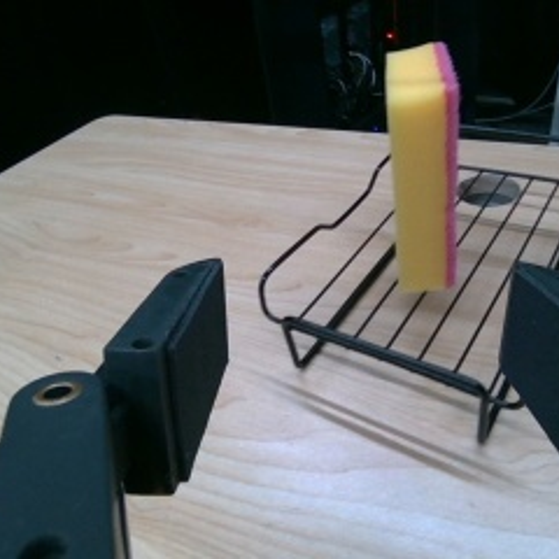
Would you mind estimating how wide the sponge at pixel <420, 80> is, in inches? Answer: 1.1
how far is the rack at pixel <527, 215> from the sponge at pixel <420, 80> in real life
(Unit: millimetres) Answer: 191
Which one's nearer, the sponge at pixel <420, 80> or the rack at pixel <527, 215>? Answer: sponge
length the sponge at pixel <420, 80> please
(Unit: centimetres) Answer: 12.4
